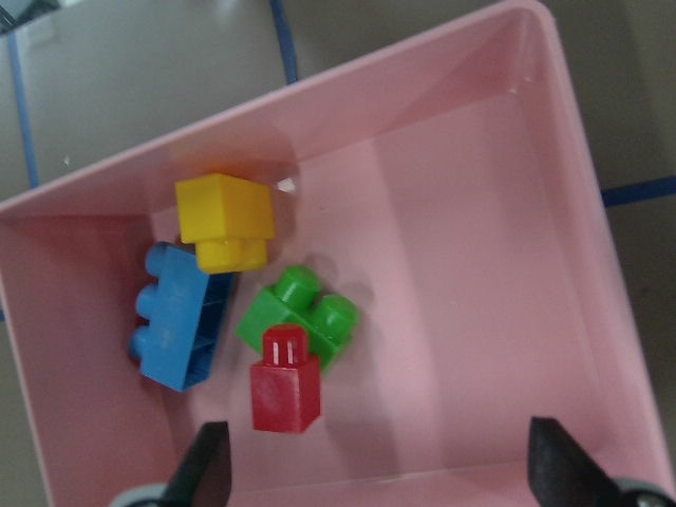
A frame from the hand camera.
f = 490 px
> Distance from the jaw tips to the box at (442, 206) along the approach axis, in cm? Leave out the unit.
15.7
> What's the range from the camera to the green block at (330, 321), in cm? Leave out the unit.
30.4
> how far is the hand from the red block at (285, 379) at the finger tips
(in cm) Leave out the unit.
12.4
> How far apart sideways are the gripper tips and the green block at (330, 321), and in what direction, in cm?
1.9 to the left
> Relative to the gripper's current aim, how far over and up or down is the box at (442, 206), in cm?
5.1 to the right; 7.0 up
